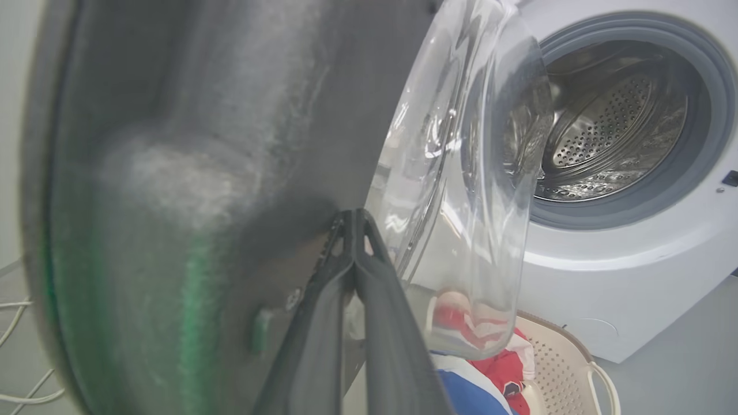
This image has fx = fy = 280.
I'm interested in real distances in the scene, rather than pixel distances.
The vector from point (455,376) to point (646,233) has a length of 0.413 m.
Along the camera's viewing axis, point (654,245) is 0.475 m out.
From where the picture was taken, point (640,200) is about 0.458 m away.
For point (638,28) versus point (613,289), closer to the camera is point (638,28).
The camera is separated from point (646,233) by 0.471 m.
In camera coordinates, point (635,206) has a depth of 0.461 m.
The segment joining point (640,200) and point (613,289) has a length of 0.183 m.
The segment joining point (638,28) and point (635,206) has a length of 0.279 m.
